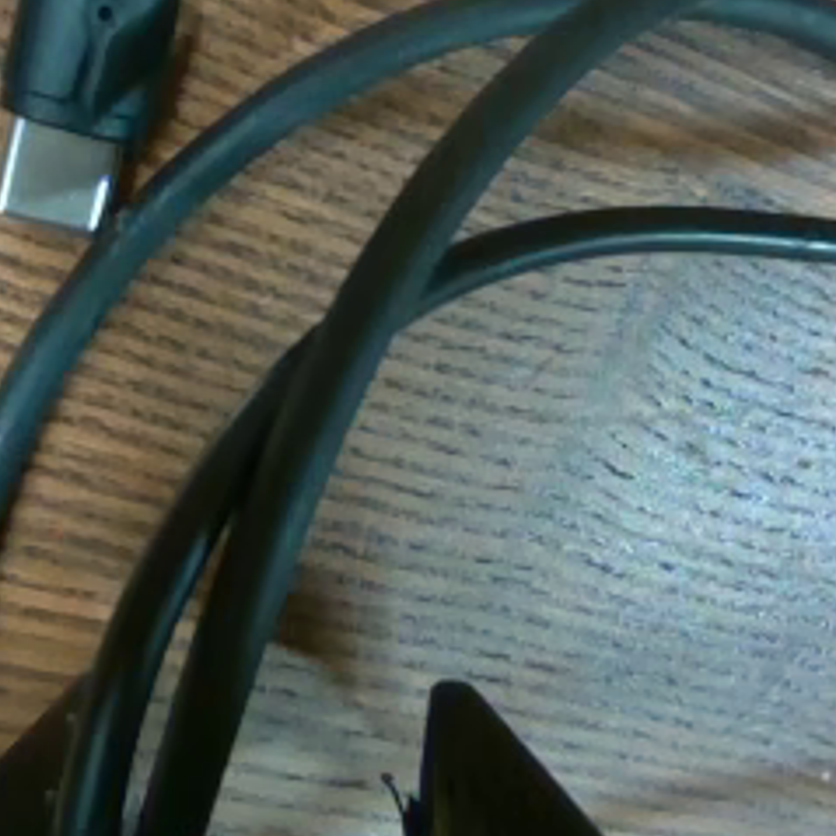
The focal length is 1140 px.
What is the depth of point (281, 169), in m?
0.089
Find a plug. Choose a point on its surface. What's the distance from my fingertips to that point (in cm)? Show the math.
Where the fingertips would meet: pixel (276, 733), depth ≈ 9.5 cm
Plug: pixel (96, 12), depth ≈ 7.7 cm
Forward = object depth − fingertip depth = 7.7 − 9.5 = -1.8 cm
Right of the fingertips ≈ -1.2 cm
Down from the fingertips ≈ -5.5 cm
Straight-line distance = √(forward² + right² + down²) = √((-1.8)² + (-1.2)² + (-5.5)²) = 5.9 cm
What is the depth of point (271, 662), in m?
0.101
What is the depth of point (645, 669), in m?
0.113
